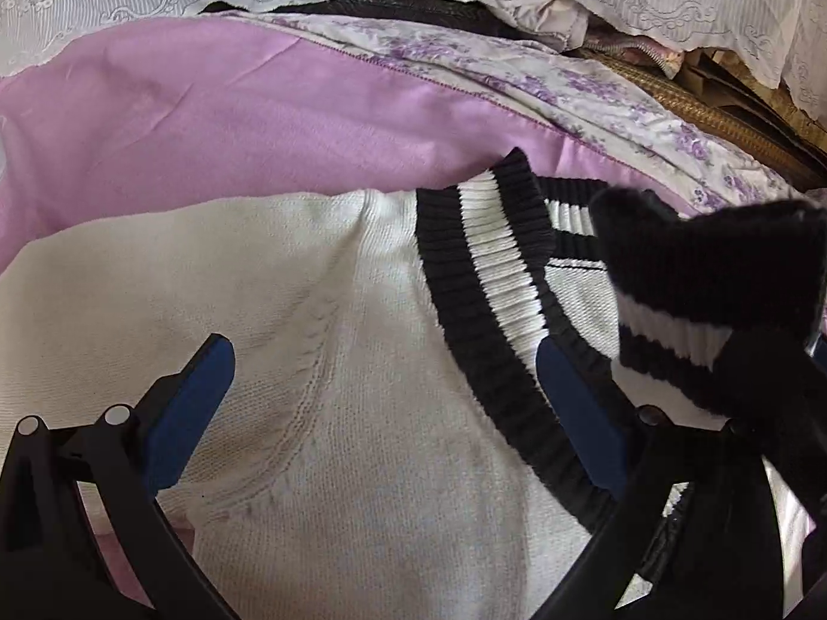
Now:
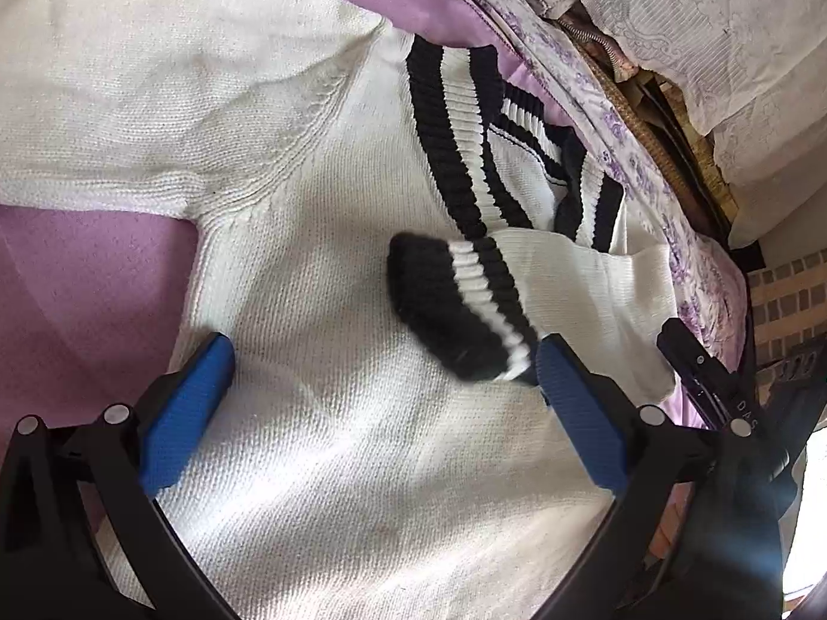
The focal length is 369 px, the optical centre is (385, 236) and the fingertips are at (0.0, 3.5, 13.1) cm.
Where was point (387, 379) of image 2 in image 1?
out of view
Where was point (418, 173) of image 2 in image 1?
[458, 405]
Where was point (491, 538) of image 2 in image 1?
out of view
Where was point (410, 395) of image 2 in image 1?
out of view
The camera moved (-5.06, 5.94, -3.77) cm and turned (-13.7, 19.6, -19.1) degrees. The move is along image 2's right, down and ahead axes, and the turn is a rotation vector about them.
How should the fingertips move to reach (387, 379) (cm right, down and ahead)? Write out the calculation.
In image 1: out of view, so can't triangulate
Depth by eye: about 11.9 cm
Right of the camera: about 0.1 cm
Down from the camera: about 4.9 cm
From the fingertips = (right, down, depth) - fingertips = (0.1, 4.9, 11.9) - (0.0, 3.5, 13.1) = (0.1, 1.4, -1.2) cm
Would closing now pinch that exact spot? maybe
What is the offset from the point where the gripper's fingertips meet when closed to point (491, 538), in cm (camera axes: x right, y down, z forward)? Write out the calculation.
In image 1: out of view, so can't triangulate
Depth by eye: about 11.1 cm
Right of the camera: about 4.5 cm
Down from the camera: about 12.7 cm
From the fingertips = (right, down, depth) - fingertips = (4.5, 12.7, 11.1) - (0.0, 3.5, 13.1) = (4.5, 9.2, -2.0) cm
Would closing now pinch that exact spot? no
